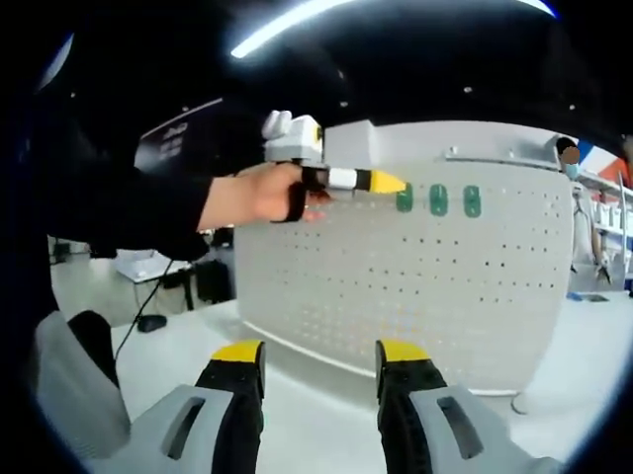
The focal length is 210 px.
- depth from camera for the surface at column 342, row 107
Options: 2367 mm | 4211 mm | 1330 mm | 7490 mm
- 2367 mm
- depth of the pegboard seen at column 415, row 286
Options: 150 mm | 283 mm
- 283 mm
- As seen in the photo, which lies farther from the camera: the surface at column 167, row 356 or the table seen at column 188, row 346?
Options: the table seen at column 188, row 346 | the surface at column 167, row 356
- the table seen at column 188, row 346
- camera to the surface at column 360, row 398 distance pls
Options: 267 mm | 136 mm | 70 mm | 523 mm
- 267 mm
- What's the range from the camera to the surface at column 423, row 258?
Options: 275 mm | 518 mm
- 275 mm
